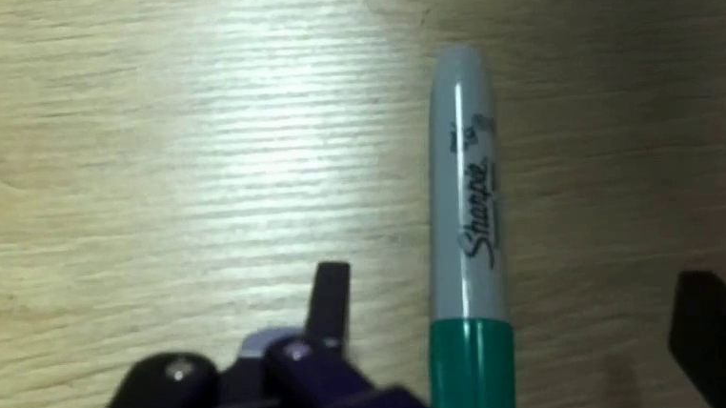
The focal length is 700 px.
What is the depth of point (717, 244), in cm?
21.5
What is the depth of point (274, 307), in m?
0.20
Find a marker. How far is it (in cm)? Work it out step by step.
Location: (472, 330)
Edge pixels: (431, 248), (502, 246)
Span in pixels = √((502 - 431)² + (248 - 246)²) = 71 px
Actual span ≈ 2.0 cm
Distance = focal length × actual span / span in pixels = 700 × 2.0 / 71 = 19.7 cm
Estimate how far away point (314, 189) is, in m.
0.21
